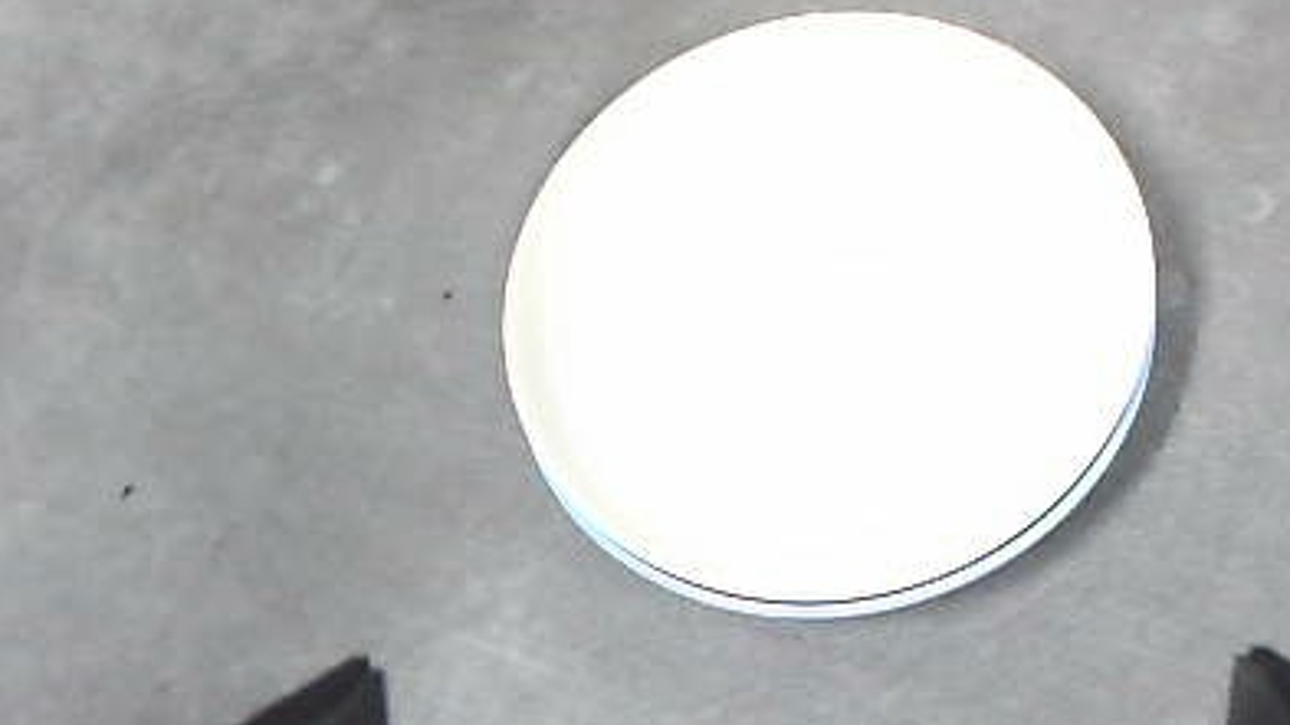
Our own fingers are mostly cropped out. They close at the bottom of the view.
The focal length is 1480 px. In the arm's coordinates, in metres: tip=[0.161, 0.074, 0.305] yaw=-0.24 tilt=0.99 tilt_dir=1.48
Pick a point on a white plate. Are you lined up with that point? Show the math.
White plate: at (828, 293)
Spot straight below the gripper: below the picture
Error right in the picture ≈ -0.050 m
Error up in the picture ≈ 0.242 m
Picture right, in the arm's axes = (cos(yaw), sin(yaw)) = (cos(-0.24), sin(-0.24)) = (0.971, -0.238)
Picture up, in the arm's axes = (-sin(yaw), cos(yaw)) = (0.238, 0.971)
Move = error right × picture right + error up × picture up = -0.050 × (0.971, -0.238) + 0.242 × (0.238, 0.971) = (0.009, 0.247) m
New position = tip + move = (0.161, 0.074) + (0.009, 0.247) = (0.170, 0.321) m
Length of the move = √(0.009² + 0.247²) = 0.247 m
Lined up (within 0.02 m)? 0.247 ≥ 0.02, so no
